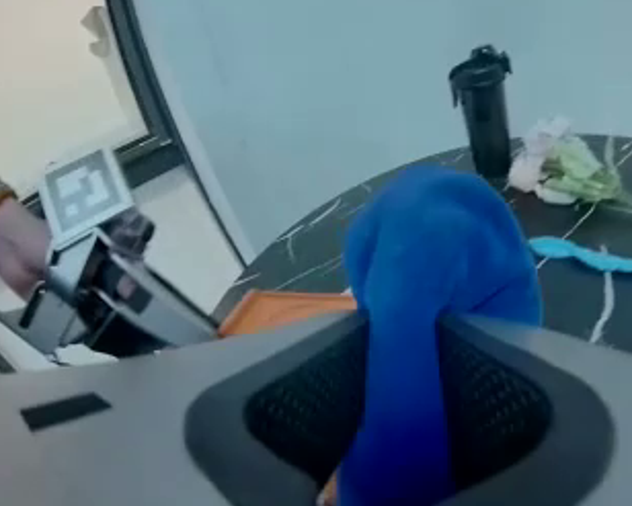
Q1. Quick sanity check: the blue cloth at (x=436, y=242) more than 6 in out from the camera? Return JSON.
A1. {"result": false}

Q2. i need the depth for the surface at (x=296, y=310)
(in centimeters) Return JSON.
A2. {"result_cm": 29.1}

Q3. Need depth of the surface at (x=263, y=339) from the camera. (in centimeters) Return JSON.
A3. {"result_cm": 9.6}

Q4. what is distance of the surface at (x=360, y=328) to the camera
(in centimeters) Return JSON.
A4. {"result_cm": 10.7}

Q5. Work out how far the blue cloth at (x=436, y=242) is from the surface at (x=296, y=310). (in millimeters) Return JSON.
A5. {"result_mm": 202}

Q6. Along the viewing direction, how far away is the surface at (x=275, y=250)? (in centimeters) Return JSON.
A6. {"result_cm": 55.0}

